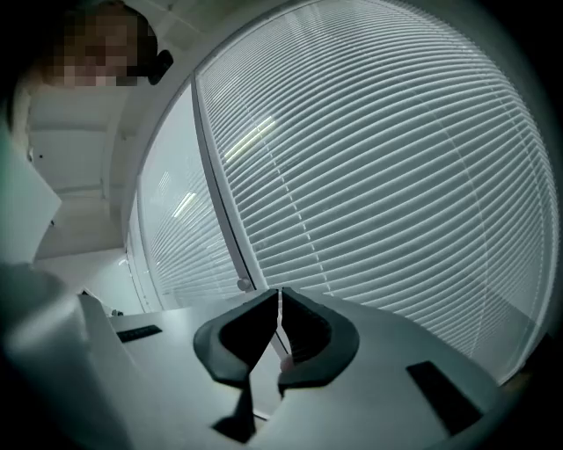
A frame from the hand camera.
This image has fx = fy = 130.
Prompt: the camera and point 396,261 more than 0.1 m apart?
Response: yes

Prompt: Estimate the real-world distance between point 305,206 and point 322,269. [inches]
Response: approximately 5.0 in

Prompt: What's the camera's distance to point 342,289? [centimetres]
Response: approximately 22.5 cm

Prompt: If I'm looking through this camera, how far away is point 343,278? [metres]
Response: approximately 0.225 m

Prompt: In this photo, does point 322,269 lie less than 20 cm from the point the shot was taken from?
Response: no

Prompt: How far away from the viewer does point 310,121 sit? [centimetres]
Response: approximately 23.6 cm

